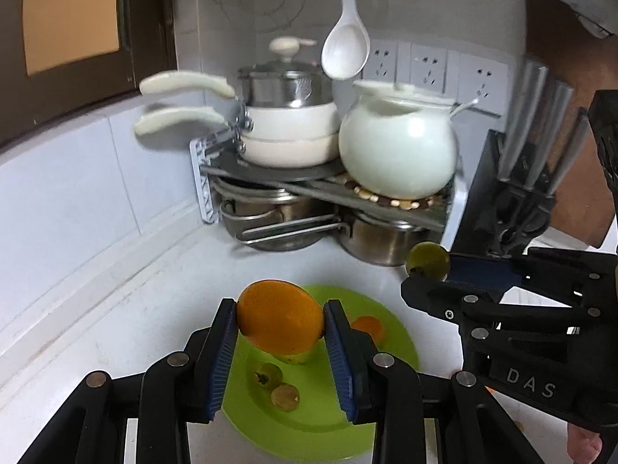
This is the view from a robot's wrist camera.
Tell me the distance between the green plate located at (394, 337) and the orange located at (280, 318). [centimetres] 24.6 centimeters
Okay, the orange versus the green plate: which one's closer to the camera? the orange
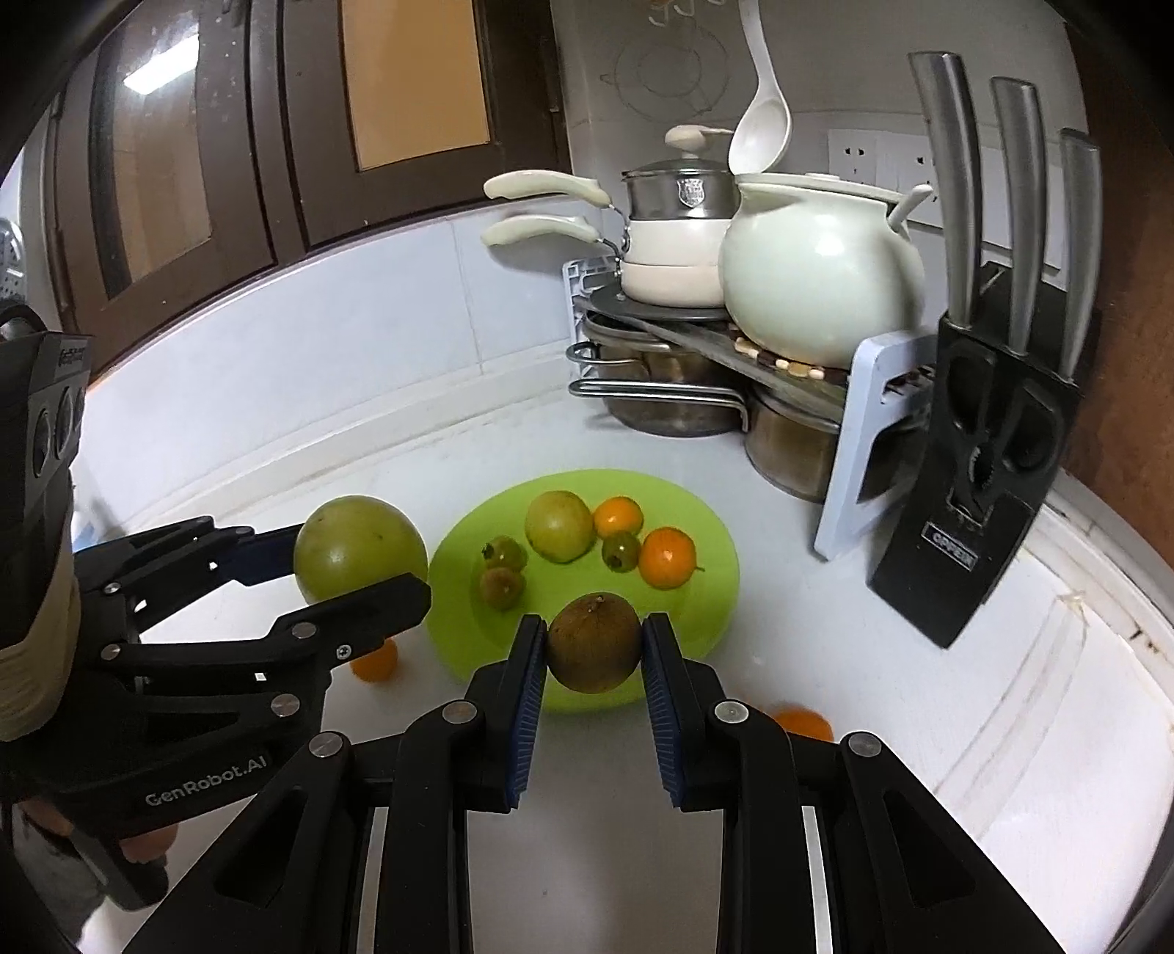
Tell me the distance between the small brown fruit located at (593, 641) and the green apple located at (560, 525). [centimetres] 20.4 centimeters
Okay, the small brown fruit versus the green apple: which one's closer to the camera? the small brown fruit
